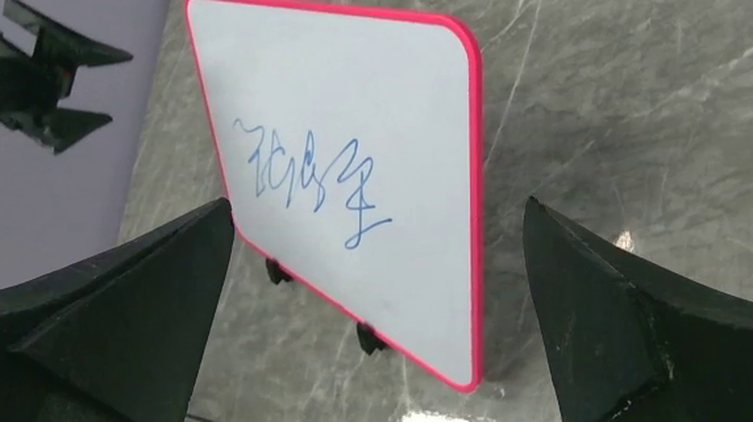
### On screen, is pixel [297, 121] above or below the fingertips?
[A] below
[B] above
B

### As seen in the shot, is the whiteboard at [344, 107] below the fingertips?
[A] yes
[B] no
B

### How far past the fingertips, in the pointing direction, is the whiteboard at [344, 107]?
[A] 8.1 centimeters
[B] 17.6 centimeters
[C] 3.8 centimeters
B

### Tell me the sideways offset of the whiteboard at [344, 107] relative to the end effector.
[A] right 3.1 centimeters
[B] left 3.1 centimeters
B

